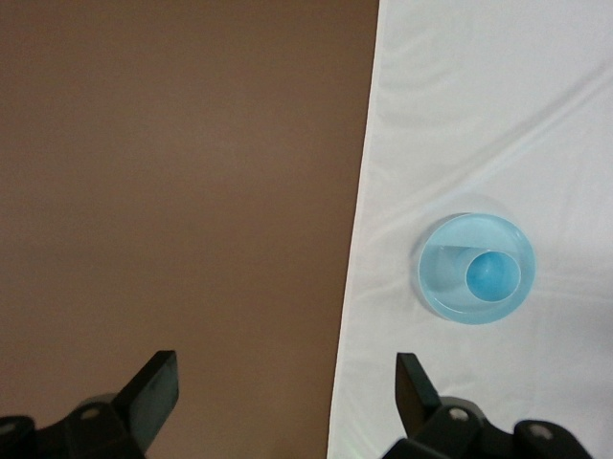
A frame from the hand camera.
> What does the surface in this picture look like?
It is a flat surface that is plain brown on the left and covered with a slightly wrinkled white cloth on the right.
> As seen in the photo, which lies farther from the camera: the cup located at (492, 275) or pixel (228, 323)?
pixel (228, 323)
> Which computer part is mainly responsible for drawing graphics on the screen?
The graphics card (GPU)
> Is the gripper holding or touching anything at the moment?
No, its black jaws are open with nothing between them.
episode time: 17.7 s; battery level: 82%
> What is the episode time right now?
17.7 seconds
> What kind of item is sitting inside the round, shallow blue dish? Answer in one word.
Cup
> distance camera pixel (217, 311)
65.4 centimeters
